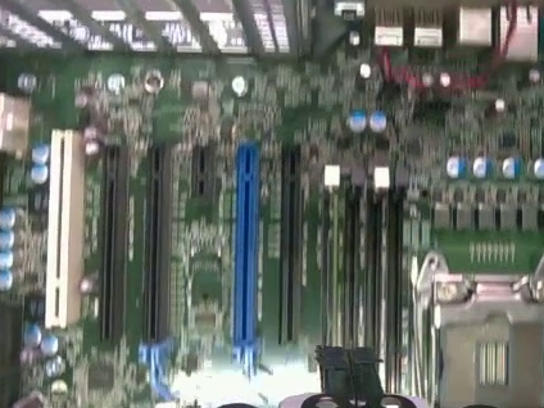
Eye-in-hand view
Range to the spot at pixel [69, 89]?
0.246 m
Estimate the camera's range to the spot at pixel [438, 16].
0.214 m
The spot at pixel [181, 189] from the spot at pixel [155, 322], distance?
0.062 m
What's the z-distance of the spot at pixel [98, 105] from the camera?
0.245 m
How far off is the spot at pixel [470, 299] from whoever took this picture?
0.228 m
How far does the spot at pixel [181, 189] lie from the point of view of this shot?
0.242 m
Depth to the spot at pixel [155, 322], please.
0.240 m
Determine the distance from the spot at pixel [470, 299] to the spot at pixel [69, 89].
0.212 m
